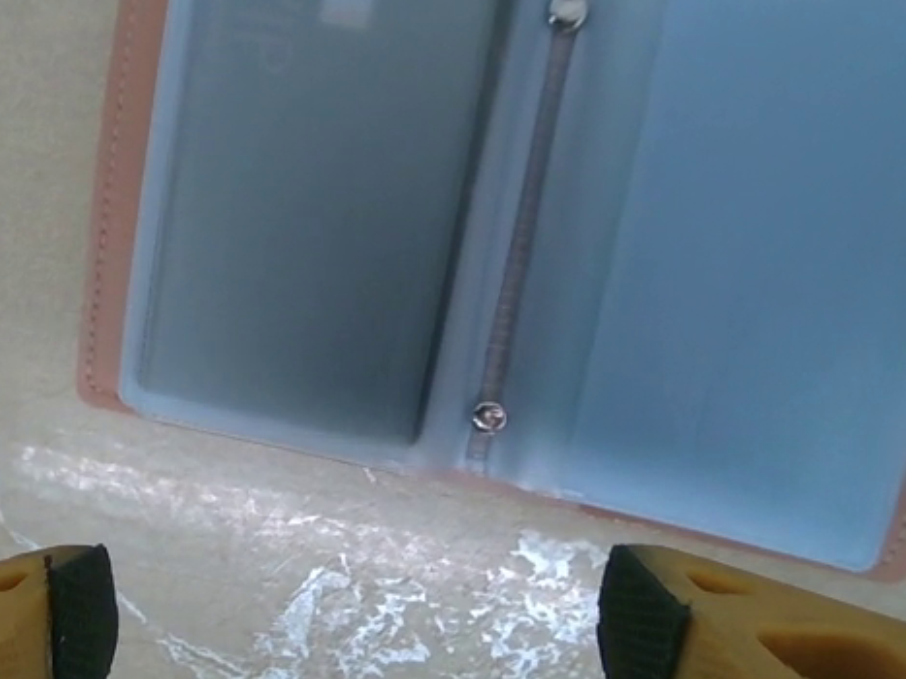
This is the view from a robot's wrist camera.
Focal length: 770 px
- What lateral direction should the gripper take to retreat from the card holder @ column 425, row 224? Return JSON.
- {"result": "left"}
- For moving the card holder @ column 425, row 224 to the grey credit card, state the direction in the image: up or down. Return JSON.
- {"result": "up"}
